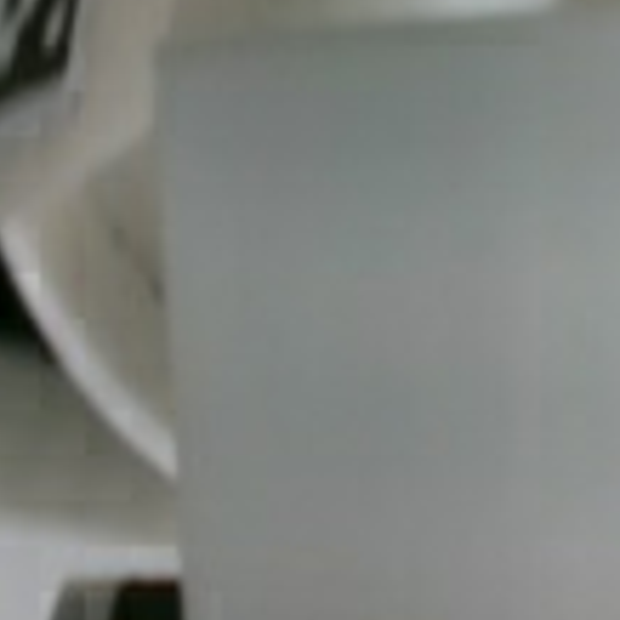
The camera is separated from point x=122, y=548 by 13.3 cm.
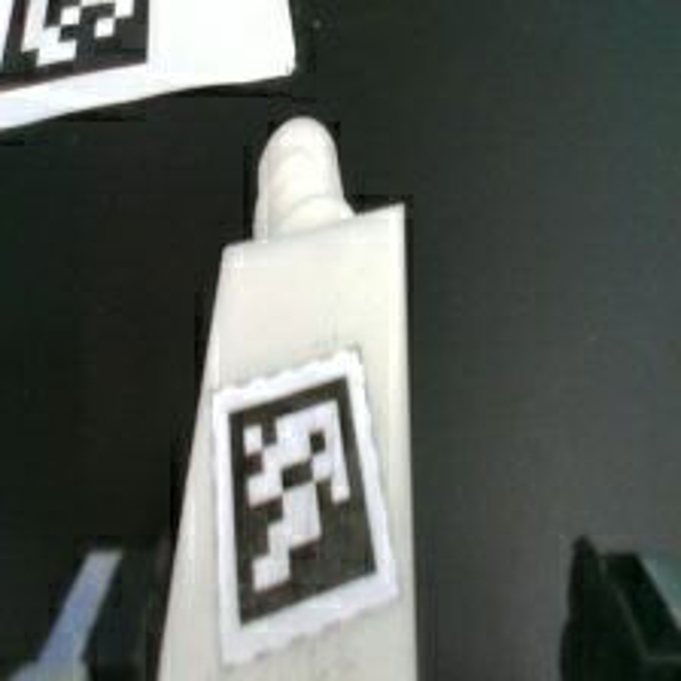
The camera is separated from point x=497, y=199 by 14.7 cm.
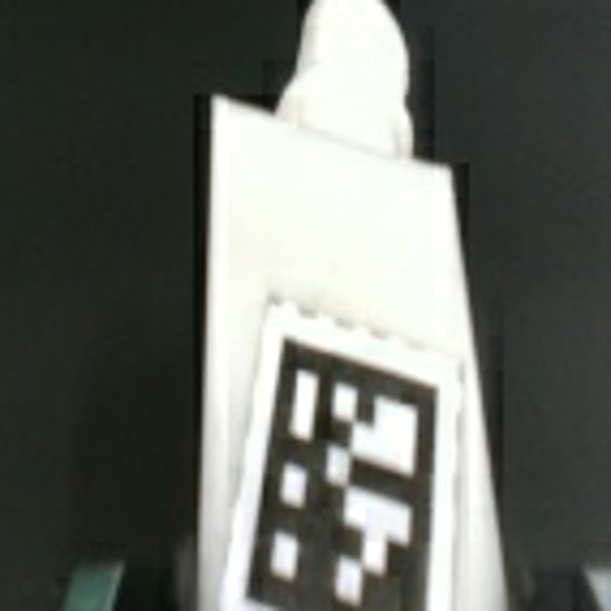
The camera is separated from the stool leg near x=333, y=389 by 8.0 cm.
